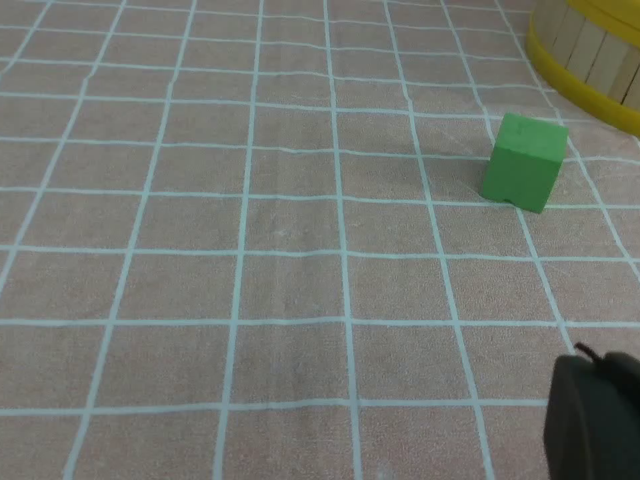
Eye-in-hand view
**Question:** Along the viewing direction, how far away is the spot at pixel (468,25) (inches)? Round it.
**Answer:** Close to 18 inches.

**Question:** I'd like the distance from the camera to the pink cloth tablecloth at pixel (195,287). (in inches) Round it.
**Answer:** Looks like 10 inches.

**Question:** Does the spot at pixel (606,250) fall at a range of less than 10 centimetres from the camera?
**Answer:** No

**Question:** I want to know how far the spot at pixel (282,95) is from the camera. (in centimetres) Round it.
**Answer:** It's 37 centimetres away.

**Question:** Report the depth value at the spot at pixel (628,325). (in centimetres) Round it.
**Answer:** It's about 26 centimetres away.

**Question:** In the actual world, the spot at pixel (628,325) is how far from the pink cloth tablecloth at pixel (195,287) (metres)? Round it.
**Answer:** 0.19 metres or so.

